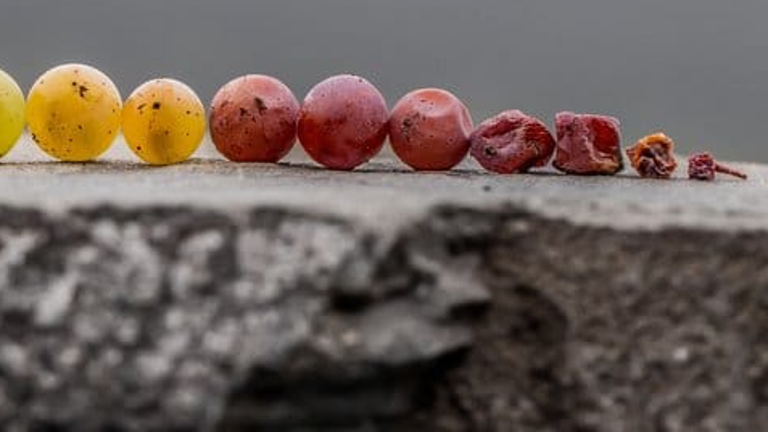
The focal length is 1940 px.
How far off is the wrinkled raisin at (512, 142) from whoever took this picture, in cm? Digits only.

29.0

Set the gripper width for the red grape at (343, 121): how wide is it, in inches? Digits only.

0.6

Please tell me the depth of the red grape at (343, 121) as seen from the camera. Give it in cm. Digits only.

28.7

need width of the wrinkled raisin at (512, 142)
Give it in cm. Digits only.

0.9

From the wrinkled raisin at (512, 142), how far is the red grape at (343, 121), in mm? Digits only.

26

